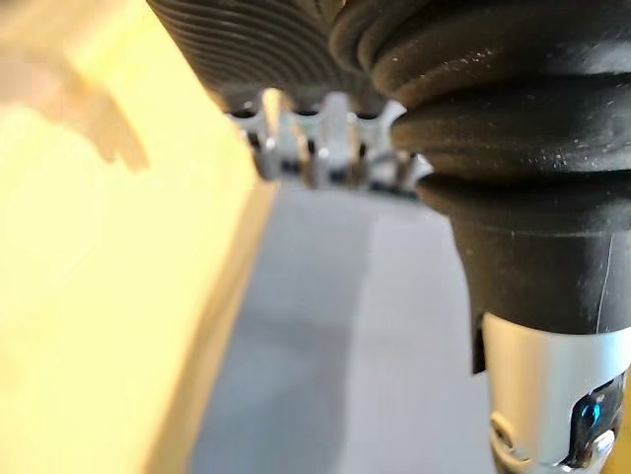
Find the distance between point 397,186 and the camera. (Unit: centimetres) 15.2 centimetres
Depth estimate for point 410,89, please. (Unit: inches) 2.4 inches
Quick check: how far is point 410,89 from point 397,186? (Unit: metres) 0.094 metres
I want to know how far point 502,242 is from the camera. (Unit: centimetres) 5.4 centimetres
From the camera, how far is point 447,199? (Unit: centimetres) 6.0 centimetres
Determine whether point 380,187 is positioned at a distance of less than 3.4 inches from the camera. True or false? false
